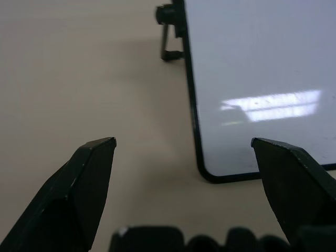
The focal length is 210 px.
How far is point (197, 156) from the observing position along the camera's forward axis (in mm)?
124

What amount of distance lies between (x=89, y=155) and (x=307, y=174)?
0.239 feet

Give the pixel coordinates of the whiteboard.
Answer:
(263, 79)

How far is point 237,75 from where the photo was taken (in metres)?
0.14

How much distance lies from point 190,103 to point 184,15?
63 mm

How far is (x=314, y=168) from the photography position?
0.220ft

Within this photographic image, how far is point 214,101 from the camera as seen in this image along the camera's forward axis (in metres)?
0.14

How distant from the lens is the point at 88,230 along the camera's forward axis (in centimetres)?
6.8

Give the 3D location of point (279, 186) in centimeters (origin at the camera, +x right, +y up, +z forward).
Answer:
(4.3, -2.3, 7.9)

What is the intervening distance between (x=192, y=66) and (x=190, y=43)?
1.7cm

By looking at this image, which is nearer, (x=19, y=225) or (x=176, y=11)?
(x=19, y=225)

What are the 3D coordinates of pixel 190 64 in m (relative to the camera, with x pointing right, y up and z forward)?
(0.015, 0.042, 0.141)

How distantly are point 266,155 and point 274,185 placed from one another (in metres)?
0.01

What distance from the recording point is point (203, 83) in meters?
0.14

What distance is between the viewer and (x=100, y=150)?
0.08 meters

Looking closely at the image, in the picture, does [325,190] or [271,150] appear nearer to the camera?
[325,190]

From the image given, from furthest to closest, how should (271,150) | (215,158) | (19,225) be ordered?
1. (215,158)
2. (271,150)
3. (19,225)

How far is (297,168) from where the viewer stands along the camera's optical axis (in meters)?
0.07
